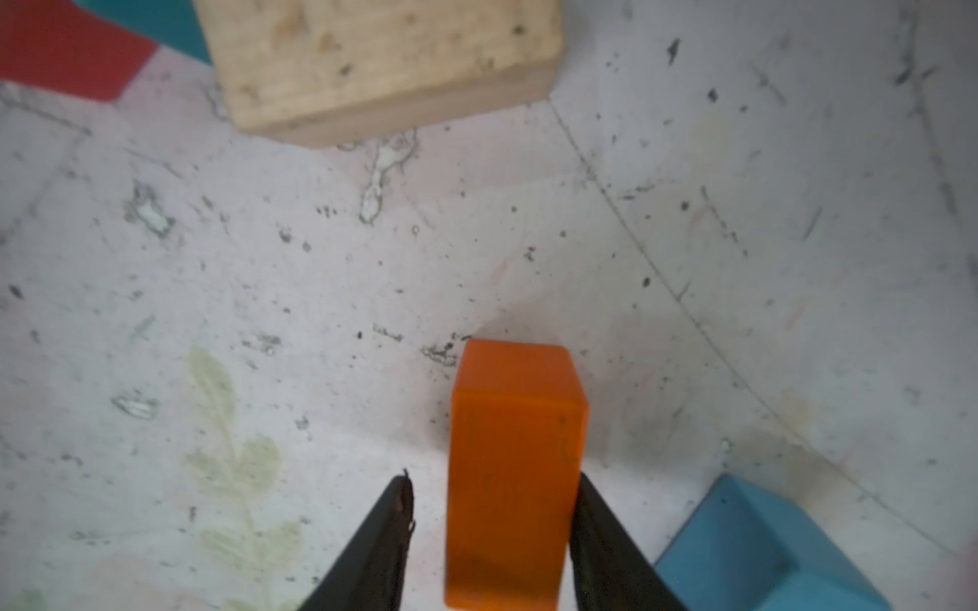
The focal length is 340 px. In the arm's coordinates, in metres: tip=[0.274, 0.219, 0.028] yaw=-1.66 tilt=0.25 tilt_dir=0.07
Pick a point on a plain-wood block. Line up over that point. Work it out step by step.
Plain-wood block: pixel (331, 71)
Spot straight below the gripper: (486, 496)
Offset right in the picture ~ -0.026 m
Offset up in the picture ~ 0.092 m
Picture right, in the arm's axes = (cos(yaw), sin(yaw)) = (cos(-1.66), sin(-1.66)) = (-0.089, -0.996)
Picture up, in the arm's axes = (-sin(yaw), cos(yaw)) = (0.996, -0.089)
Move = offset right * picture right + offset up * picture up = -0.026 * (-0.089, -0.996) + 0.092 * (0.996, -0.089) = (0.094, 0.018) m
Goal = tip + move = (0.274, 0.219) + (0.094, 0.018) = (0.368, 0.237) m
Distance to move = sqrt(0.094**2 + 0.018**2) = 0.096 m
Lined up already (within 0.02 m)? 0.096 >= 0.02, so no
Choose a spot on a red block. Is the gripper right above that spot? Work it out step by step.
Red block: pixel (79, 47)
Spot straight below the gripper: (486, 496)
Offset right in the picture ~ -0.088 m
Offset up in the picture ~ 0.103 m
Picture right, in the arm's axes = (cos(yaw), sin(yaw)) = (cos(-1.66), sin(-1.66)) = (-0.089, -0.996)
Picture up, in the arm's axes = (-sin(yaw), cos(yaw)) = (0.996, -0.089)
Move = offset right * picture right + offset up * picture up = -0.088 * (-0.089, -0.996) + 0.103 * (0.996, -0.089) = (0.110, 0.078) m
Goal = tip + move = (0.274, 0.219) + (0.110, 0.078) = (0.384, 0.297) m
Distance to move = sqrt(0.110**2 + 0.078**2) = 0.135 m
Lined up (within 0.02 m)? 0.135 >= 0.02, so no
